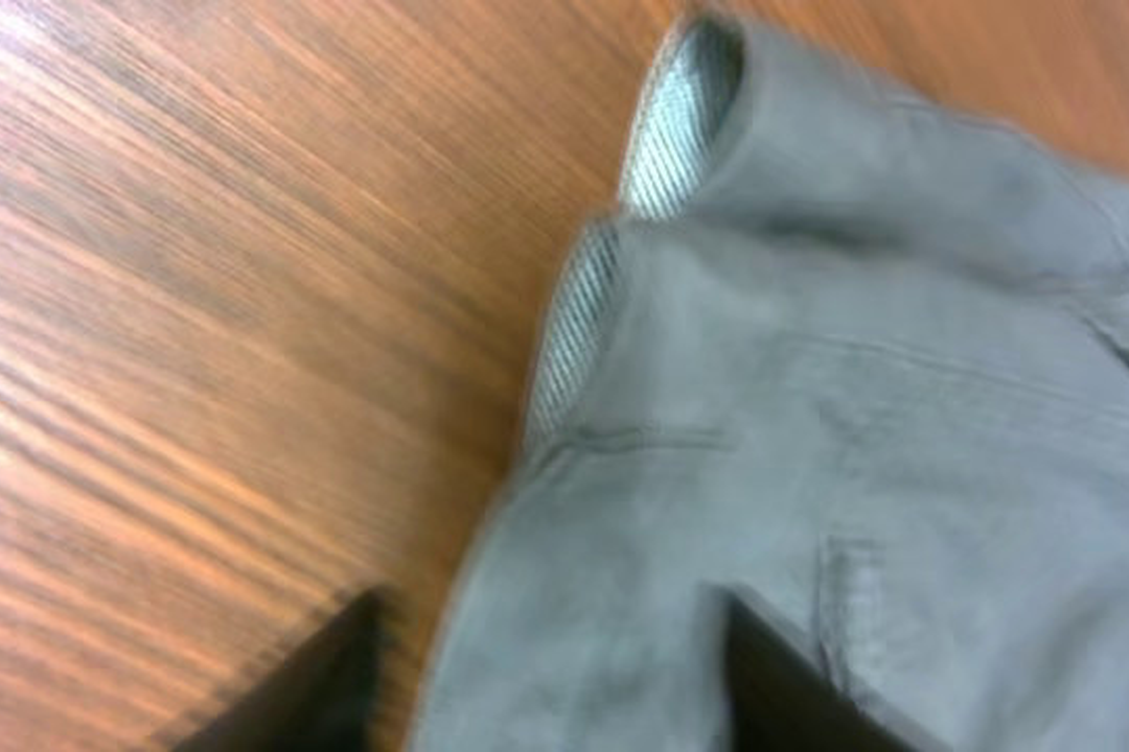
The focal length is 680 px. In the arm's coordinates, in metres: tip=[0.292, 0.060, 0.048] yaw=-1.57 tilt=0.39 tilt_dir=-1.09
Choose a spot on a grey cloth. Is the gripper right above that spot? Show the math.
Grey cloth: at (920, 272)
Spot straight below the gripper: (453, 454)
Offset right in the image: about 0.127 m
Offset up in the image: about 0.037 m
Image right, in the arm's axes = (cos(yaw), sin(yaw)) = (cos(-1.57), sin(-1.57)) = (0.001, -1.000)
Image up, in the arm's axes = (-sin(yaw), cos(yaw)) = (1.000, 0.001)
Move = offset right * image right + offset up * image up = 0.127 * (0.001, -1.000) + 0.037 * (1.000, 0.001) = (0.037, -0.127) m
New position = tip + move = (0.292, 0.060) + (0.037, -0.127) = (0.329, -0.067) m
Length of the move = sqrt(0.037^2 + (-0.127)^2) = 0.132 m
Lined up (within 0.02 m)? 0.132 >= 0.02, so no
